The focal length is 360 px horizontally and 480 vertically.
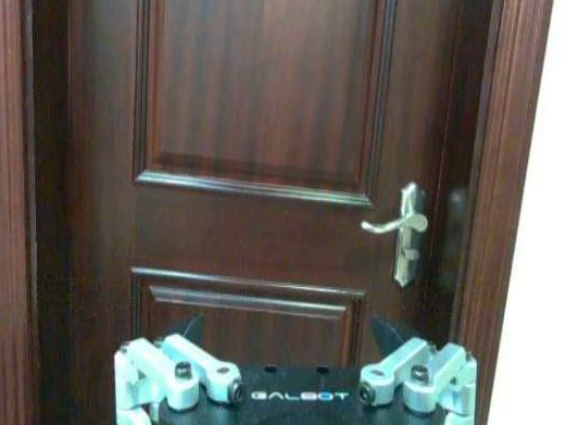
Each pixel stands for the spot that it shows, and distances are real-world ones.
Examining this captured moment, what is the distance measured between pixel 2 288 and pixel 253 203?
0.411 meters

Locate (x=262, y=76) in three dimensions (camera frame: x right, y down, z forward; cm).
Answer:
(-3.7, -17.9, 62.0)

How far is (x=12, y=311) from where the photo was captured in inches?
21.29

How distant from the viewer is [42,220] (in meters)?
0.558

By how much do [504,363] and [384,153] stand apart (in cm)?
32.8

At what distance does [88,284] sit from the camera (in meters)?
0.647

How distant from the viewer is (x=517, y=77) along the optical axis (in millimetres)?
528

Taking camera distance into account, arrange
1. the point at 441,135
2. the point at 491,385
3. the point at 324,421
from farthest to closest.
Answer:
the point at 441,135 > the point at 491,385 > the point at 324,421

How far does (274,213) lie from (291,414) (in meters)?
0.526

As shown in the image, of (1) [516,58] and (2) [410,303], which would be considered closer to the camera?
(1) [516,58]

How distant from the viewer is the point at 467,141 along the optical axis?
574mm

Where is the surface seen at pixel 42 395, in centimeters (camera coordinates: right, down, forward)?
(-40.5, 23.1, 58.2)

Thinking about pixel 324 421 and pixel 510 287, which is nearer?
pixel 324 421

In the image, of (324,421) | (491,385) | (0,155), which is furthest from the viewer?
(491,385)

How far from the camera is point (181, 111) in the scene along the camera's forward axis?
620 millimetres

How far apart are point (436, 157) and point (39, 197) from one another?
26.40 inches

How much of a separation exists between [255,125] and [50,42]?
1.124ft

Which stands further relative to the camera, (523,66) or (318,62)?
(318,62)

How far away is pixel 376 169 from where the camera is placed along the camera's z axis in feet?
2.118

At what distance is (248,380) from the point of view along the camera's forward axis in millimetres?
141

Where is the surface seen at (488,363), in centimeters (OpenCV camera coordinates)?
(32.2, 17.8, 56.9)

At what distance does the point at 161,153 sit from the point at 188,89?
0.099 m

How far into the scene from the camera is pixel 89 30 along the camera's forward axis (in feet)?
1.948
